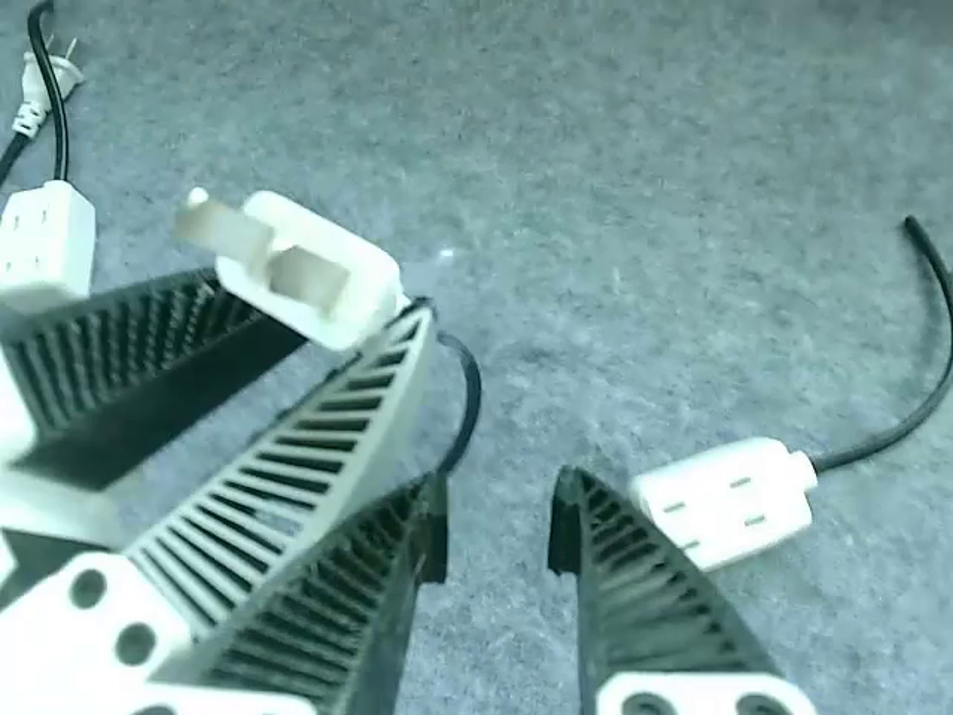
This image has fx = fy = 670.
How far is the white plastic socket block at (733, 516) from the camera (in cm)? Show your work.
Actual size ~ 3.3 cm
Opposite edges: (710, 449), (747, 555)
Size in pixels = sqrt((747 - 710)**2 + (555 - 449)**2) = 112 px
Distance from the camera = focal length * actual size / size in pixels = 670 * 3.3 / 112 = 19.7 cm
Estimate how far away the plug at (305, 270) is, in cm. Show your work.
Actual size ~ 3.5 cm
Opposite edges: (187, 202), (389, 319)
Size in pixels = sqrt((389 - 187)**2 + (319 - 202)**2) = 233 px
Distance from the camera = focal length * actual size / size in pixels = 670 * 3.5 / 233 = 10.1 cm
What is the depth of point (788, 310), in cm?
24.3
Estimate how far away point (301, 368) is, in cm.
25.4
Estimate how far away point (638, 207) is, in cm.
26.5
